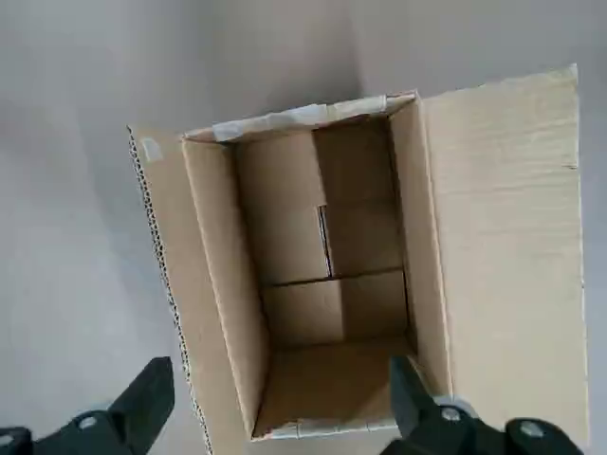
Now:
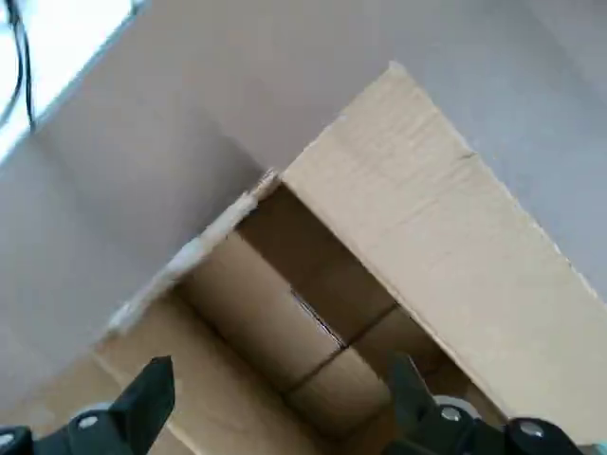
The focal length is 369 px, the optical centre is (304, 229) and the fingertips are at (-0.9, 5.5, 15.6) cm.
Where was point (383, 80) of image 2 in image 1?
[556, 74]
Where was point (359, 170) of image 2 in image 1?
[488, 131]
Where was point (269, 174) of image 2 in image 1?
[410, 93]
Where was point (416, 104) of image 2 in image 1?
[565, 108]
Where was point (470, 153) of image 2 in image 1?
[575, 167]
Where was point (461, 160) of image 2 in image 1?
[563, 168]
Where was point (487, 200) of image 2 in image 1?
[560, 209]
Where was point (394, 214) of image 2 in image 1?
[485, 181]
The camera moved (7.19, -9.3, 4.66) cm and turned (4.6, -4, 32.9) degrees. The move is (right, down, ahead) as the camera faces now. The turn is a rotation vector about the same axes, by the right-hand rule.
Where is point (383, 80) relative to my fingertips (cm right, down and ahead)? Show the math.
Match in image 1: (556, 74)
Lens distortion: small
With the camera's turn undone = (556, 74) rotated by (-4.6, 4, -32.9) degrees = (463, -16)
Shift in y = -16 − 80 = -96 px
Pixels from centre = -16 − 229 = -245 px
Depth = (focal length × move down − pixels from centre × move ahead) / shift = (369 × (-9.3) − (-245) × 4.66) / (-96) = (-3431.7 − (-1141.7)) / (-96) = -2290 / (-96) = 23.9 cm
Right of the camera = (x − centre x) × depth / focal length = (383 − 304) × 23.9 / 369 = 5.1 cm
Down from the camera = (y − centre y) × depth / focal length = (80 − 229) × 23.9 / 369 = -9.7 cm
Offset = (right, down, depth) − fingertips = (5.1, -9.7, 23.9) − (-0.9, 5.5, 15.6) = (6.0, -15.2, 8.3) cm
Is that point where the fingertips would close? no
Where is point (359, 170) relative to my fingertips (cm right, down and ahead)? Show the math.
Match in image 1: (488, 131)
Lens distortion: small
With the camera's turn undone = (488, 131) rotated by (-4.6, 4, -32.9) degrees = (438, 67)
Shift in y = 67 − 170 = -103 px
Pixels from centre = 67 − 229 = -162 px
Depth = (focal length × move down − pixels from centre × move ahead) / shift = (369 × (-9.3) − (-162) × 4.66) / (-103) = (-3431.7 − (-754.92)) / (-103) = -2676.78 / (-103) = 26.0 cm
Right of the camera = (x − centre x) × depth / focal length = (359 − 304) × 26.0 / 369 = 3.9 cm
Down from the camera = (y − centre y) × depth / focal length = (170 − 229) × 26.0 / 369 = -4.2 cm
Offset = (right, down, depth) − fingertips = (3.9, -4.2, 26.0) − (-0.9, 5.5, 15.6) = (4.8, -9.7, 10.4) cm
Is that point where the fingertips would close? no
